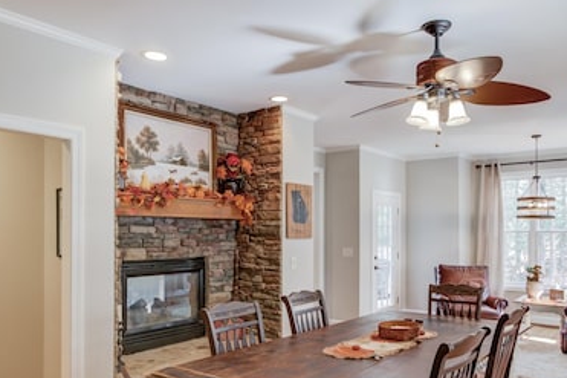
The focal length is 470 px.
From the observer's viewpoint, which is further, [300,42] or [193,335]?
[193,335]

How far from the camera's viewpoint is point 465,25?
277 centimetres

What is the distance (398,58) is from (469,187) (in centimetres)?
474

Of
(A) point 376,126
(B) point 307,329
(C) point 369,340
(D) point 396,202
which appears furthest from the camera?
(D) point 396,202

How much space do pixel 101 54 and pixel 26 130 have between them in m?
0.73

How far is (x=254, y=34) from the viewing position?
119 inches

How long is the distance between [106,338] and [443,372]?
7.72ft

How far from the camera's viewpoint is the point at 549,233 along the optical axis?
21.9 feet

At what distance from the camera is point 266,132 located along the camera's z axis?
187 inches

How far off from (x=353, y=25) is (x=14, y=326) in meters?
3.30

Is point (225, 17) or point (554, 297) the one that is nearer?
point (225, 17)

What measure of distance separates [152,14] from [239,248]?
8.58ft

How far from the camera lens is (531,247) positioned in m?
6.83

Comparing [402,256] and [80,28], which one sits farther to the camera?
[402,256]

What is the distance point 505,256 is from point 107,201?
6082mm

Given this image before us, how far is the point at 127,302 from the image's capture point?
411 cm

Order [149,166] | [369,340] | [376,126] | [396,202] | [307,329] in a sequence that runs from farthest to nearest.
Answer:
[396,202]
[376,126]
[149,166]
[307,329]
[369,340]

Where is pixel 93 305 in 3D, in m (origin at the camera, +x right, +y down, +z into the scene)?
(-1.22, 0.77, 3.12)

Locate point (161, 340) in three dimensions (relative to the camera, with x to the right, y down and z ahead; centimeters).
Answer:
(-111, 140, 431)

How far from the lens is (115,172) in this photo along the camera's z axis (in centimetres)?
334

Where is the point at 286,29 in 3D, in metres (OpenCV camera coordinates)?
(0.03, -0.95, 2.93)

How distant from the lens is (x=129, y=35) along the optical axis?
314cm

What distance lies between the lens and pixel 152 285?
14.2ft
